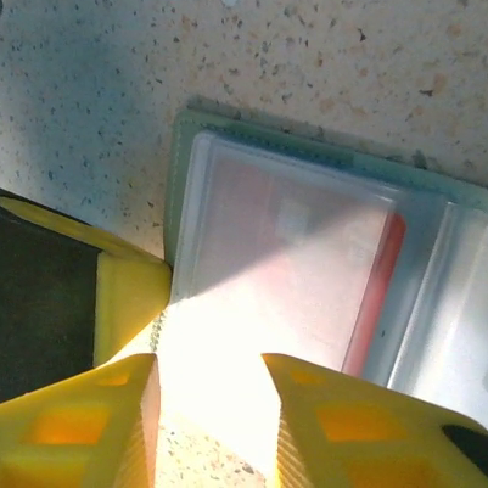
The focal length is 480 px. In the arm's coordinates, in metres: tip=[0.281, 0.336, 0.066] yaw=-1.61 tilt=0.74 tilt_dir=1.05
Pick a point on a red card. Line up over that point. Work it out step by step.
Red card: pixel (375, 295)
Going straight down, the gripper lands at: (308, 314)
Offset right in the image ≈ 0.018 m
Offset up in the image ≈ 0.009 m
Image right, in the arm's axes = (cos(yaw), sin(yaw)) = (cos(-1.61), sin(-1.61)) = (-0.039, -0.999)
Image up, in the arm's axes = (-sin(yaw), cos(yaw)) = (0.999, -0.039)
Move = offset right × image right + offset up × image up = 0.018 × (-0.039, -0.999) + 0.009 × (0.999, -0.039) = (0.008, -0.018) m
Goal = tip + move = (0.281, 0.336) + (0.008, -0.018) = (0.289, 0.318) m
Distance to move = √(0.008² + (-0.018)²) = 0.01970 m
Already lined up (within 0.02 m)? 0.01970 < 0.02, so yes
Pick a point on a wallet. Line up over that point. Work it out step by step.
Wallet: pixel (298, 135)
Going straight down, the gripper lands at: (308, 314)
Offset right in the image ≈ -0.009 m
Offset up in the image ≈ 0.047 m
Image right, in the arm's axes = (cos(yaw), sin(yaw)) = (cos(-1.61), sin(-1.61)) = (-0.039, -0.999)
Image up, in the arm's axes = (-sin(yaw), cos(yaw)) = (0.999, -0.039)
Move = offset right × image right + offset up × image up = -0.009 × (-0.039, -0.999) + 0.047 × (0.999, -0.039) = (0.047, 0.007) m
Goal = tip + move = (0.281, 0.336) + (0.047, 0.007) = (0.328, 0.343) m
Distance to move = √(0.047² + 0.007²) = 0.048 m
Already lined up (within 0.02 m)? 0.048 ≥ 0.02, so no
